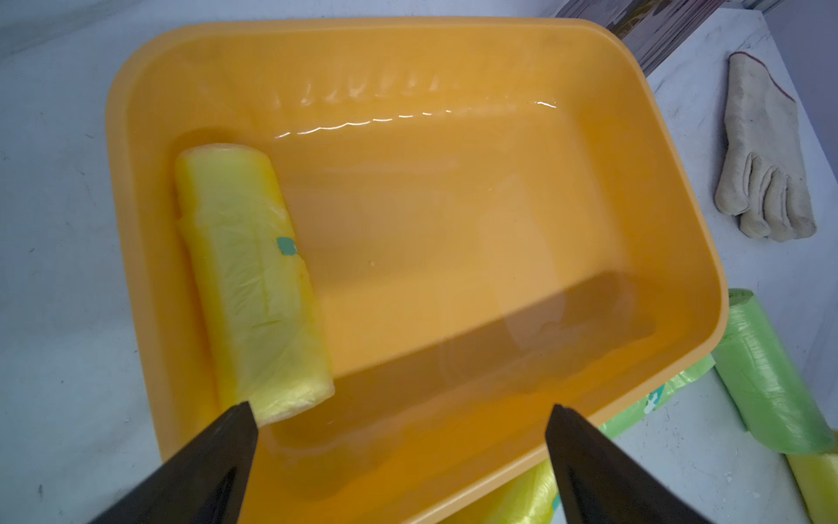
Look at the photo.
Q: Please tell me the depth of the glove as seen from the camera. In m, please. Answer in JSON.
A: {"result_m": 0.344}
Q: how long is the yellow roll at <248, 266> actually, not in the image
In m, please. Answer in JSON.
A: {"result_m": 0.138}
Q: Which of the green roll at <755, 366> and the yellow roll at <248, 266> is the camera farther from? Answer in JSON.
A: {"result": "green roll"}
